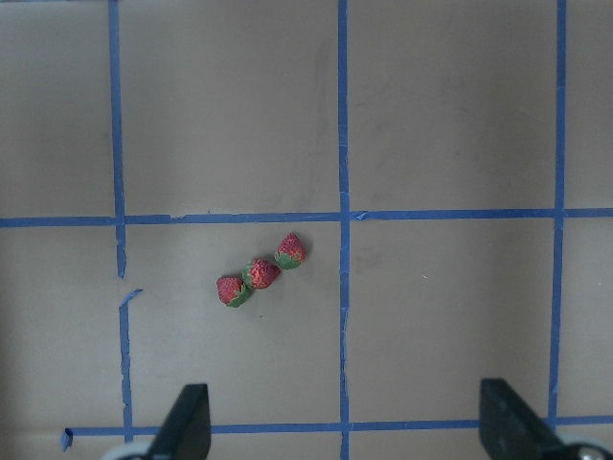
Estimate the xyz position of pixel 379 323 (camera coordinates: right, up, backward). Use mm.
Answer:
(80, -102, -495)

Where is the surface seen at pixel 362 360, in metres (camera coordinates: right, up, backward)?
(0.061, -0.144, -0.498)

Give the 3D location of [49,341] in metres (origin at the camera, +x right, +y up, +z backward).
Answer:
(-0.285, -0.121, -0.489)

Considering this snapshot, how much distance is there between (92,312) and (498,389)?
1.513 ft

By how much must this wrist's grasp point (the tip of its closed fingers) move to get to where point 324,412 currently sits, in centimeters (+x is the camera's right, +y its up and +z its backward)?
(0.6, -14.6, -34.1)

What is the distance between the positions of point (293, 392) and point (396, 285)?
16.6cm

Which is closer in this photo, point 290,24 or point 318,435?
point 290,24

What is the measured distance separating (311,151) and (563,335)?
34.8 cm

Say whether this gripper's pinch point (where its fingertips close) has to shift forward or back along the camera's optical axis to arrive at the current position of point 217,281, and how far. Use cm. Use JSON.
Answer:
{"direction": "forward", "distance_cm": 31.8}

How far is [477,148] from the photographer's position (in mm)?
480

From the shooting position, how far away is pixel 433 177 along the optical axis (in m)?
0.483

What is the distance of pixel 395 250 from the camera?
1.602 ft

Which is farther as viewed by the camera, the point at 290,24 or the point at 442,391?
the point at 442,391

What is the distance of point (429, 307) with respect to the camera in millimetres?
494

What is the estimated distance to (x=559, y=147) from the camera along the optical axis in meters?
0.481

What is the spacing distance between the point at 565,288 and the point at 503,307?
7.2 cm

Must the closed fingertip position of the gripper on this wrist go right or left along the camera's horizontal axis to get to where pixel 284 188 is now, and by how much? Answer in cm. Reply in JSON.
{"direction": "left", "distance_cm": 3.7}

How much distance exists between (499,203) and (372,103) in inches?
6.95

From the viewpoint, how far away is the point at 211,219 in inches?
19.04

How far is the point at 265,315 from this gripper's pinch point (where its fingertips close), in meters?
0.340

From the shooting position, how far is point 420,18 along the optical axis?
469mm

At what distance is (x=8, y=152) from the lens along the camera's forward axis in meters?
0.474

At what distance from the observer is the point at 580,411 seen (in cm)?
50.5

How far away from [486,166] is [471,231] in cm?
7.2
